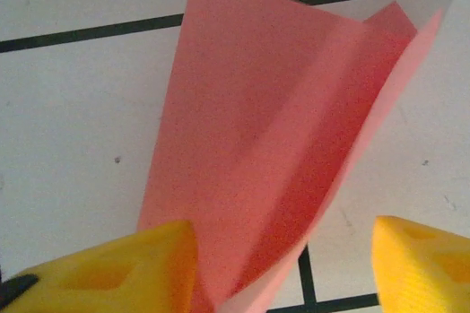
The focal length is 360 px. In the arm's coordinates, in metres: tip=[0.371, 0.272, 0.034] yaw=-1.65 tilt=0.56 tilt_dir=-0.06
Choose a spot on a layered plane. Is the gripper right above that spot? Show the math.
Layered plane: at (274, 130)
Spot straight below the gripper: (282, 222)
Gap right in the image ≈ -0.002 m
Gap up in the image ≈ 0.029 m
Image right, in the arm's axes = (cos(yaw), sin(yaw)) = (cos(-1.65), sin(-1.65)) = (-0.079, -0.997)
Image up, in the arm's axes = (-sin(yaw), cos(yaw)) = (0.997, -0.079)
Move = gap right × image right + gap up × image up = -0.002 × (-0.079, -0.997) + 0.029 × (0.997, -0.079) = (0.029, 0.000) m
Target = tip + move = (0.371, 0.272) + (0.029, 0.000) = (0.400, 0.272) m
Distance to move = √(0.029² + 0.000²) = 0.029 m
Lined up (within 0.02 m)? 0.029 ≥ 0.02, so no
